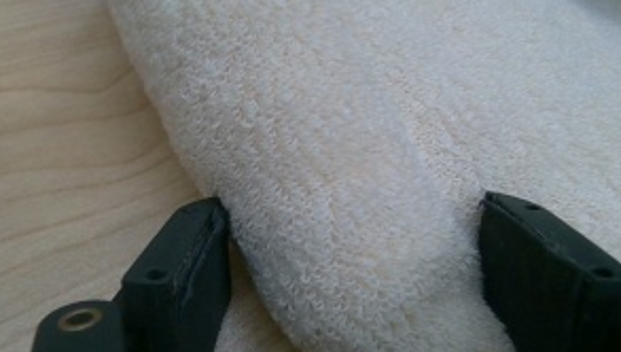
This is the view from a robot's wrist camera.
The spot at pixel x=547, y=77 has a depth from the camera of 13.6 centimeters.
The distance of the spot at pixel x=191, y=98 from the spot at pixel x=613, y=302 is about 7.8 centimeters.
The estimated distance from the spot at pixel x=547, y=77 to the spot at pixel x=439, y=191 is 6.6 centimeters.
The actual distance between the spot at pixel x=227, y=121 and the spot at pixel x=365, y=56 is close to 3.7 centimeters.
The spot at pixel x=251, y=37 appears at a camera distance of 9.4 centimeters.
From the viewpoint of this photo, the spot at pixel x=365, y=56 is 10.5 centimeters away.
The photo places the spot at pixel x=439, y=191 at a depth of 9.6 centimeters.
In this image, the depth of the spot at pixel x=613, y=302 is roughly 6.4 centimeters.
